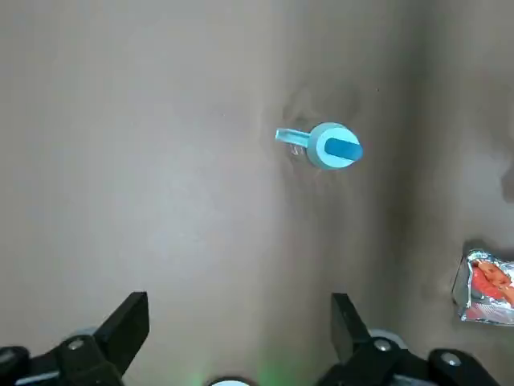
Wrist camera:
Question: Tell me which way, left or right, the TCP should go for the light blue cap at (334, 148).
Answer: right

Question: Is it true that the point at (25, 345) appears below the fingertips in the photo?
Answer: yes

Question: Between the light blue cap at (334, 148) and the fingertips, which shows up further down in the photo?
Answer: the fingertips

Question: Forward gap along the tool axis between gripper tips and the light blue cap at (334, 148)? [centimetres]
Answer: 27 centimetres

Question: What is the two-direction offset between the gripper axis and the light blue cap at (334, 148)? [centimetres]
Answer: right by 10 centimetres, up by 8 centimetres

